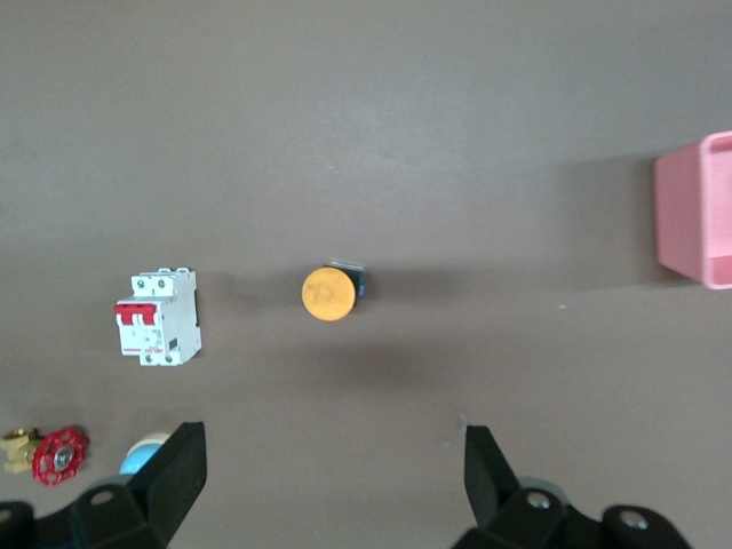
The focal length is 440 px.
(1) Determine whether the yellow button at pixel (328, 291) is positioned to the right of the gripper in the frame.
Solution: no
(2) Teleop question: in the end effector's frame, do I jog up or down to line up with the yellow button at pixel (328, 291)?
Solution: up
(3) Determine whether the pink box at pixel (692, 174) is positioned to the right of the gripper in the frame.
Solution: yes
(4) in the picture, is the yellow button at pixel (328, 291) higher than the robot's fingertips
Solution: yes
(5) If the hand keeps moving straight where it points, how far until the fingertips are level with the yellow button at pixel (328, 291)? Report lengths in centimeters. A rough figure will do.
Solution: 16 cm
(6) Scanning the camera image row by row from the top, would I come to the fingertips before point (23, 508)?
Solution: yes
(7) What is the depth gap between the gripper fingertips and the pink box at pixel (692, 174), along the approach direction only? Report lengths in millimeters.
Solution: 163 mm
